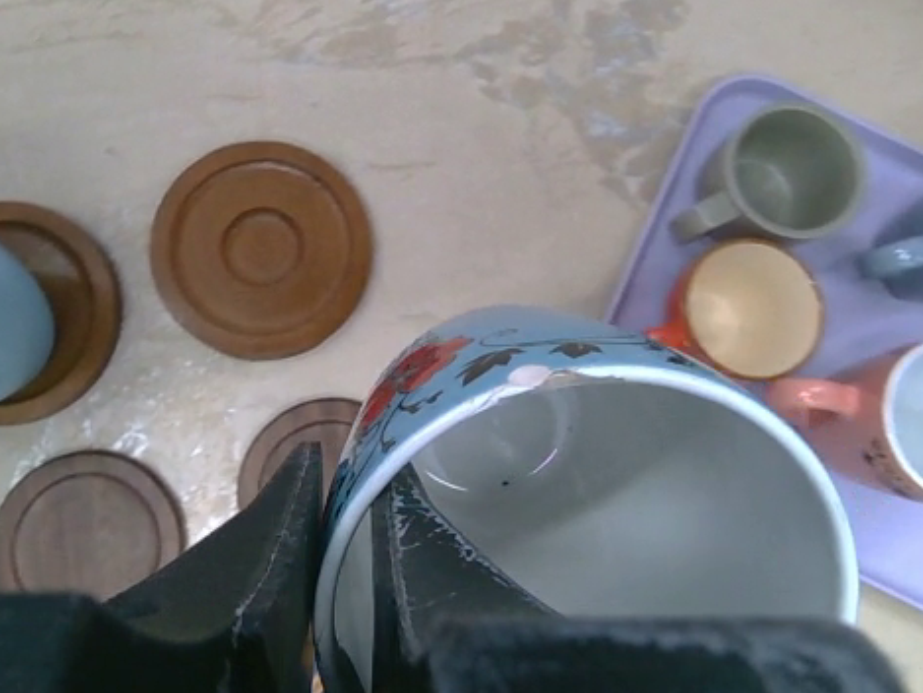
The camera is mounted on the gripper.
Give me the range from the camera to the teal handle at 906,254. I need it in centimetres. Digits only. 33.3
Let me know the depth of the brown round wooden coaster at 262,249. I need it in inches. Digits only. 15.0
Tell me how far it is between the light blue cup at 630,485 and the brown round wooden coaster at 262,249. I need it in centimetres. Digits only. 24.8
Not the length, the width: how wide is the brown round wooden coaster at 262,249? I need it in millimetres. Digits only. 107
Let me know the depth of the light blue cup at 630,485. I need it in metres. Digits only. 0.179
